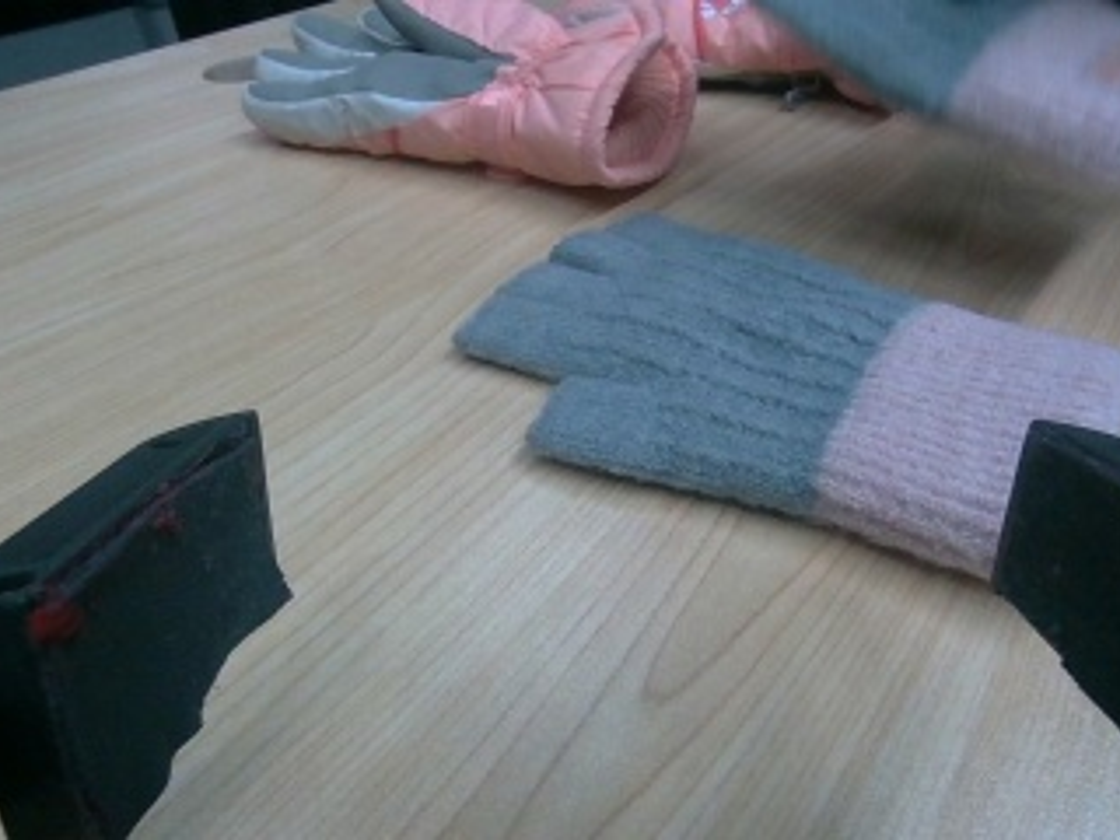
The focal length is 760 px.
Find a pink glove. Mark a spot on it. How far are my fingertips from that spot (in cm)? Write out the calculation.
Where the fingertips would meet: pixel (628, 471), depth ≈ 11.4 cm
Pink glove: pixel (540, 96), depth ≈ 26.8 cm
Forward = object depth - fingertip depth = 26.8 - 11.4 = 15.4 cm
Right of the fingertips ≈ -1.8 cm
Down from the fingertips ≈ -12.2 cm
Distance = √(forward² + right² + down²) = √(15.4² + (-1.8)² + (-12.2)²) = 19.7 cm
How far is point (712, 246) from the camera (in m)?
0.24
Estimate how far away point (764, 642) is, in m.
0.14
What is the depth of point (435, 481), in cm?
17.7
